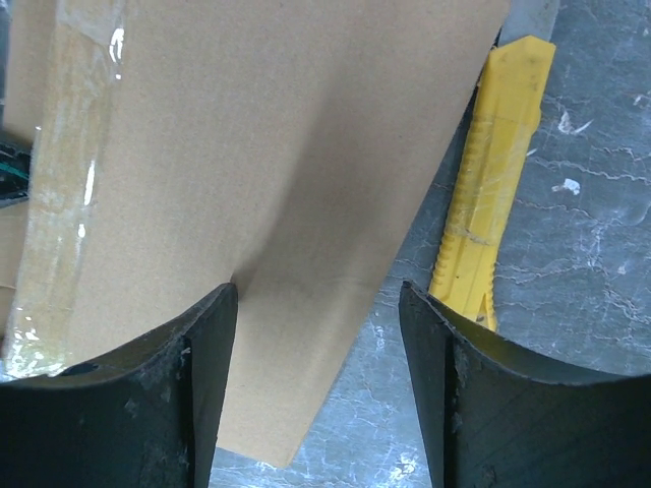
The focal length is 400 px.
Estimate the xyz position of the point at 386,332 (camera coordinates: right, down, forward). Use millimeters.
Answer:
(30, 42, 189)

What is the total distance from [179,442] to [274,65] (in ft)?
0.360

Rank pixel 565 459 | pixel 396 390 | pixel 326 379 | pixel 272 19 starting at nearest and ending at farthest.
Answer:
1. pixel 565 459
2. pixel 272 19
3. pixel 326 379
4. pixel 396 390

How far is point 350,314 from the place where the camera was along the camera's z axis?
0.155 metres

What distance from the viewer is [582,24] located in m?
0.143

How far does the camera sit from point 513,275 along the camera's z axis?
17.5 cm

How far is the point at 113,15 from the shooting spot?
0.402 feet

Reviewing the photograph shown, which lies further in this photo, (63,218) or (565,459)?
(63,218)

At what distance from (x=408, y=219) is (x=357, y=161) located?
2.8 centimetres

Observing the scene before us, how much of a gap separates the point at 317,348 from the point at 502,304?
8.8 cm

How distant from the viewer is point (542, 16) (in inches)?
5.62

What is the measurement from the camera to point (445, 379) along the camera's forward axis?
0.319 ft

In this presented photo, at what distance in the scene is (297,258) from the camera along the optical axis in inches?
5.78

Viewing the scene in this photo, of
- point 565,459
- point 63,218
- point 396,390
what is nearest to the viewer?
point 565,459

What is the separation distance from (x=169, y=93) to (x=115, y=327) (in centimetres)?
9.4

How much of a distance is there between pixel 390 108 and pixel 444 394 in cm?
8.9

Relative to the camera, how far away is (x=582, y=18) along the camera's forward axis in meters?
0.142

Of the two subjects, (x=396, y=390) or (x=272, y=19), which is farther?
(x=396, y=390)

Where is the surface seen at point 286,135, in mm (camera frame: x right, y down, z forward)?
(-13, -37, 133)

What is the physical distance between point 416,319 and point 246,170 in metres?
0.076

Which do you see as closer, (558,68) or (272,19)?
(272,19)

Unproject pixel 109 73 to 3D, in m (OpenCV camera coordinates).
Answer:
(-0.070, -0.056, 0.128)

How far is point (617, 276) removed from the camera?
172 mm
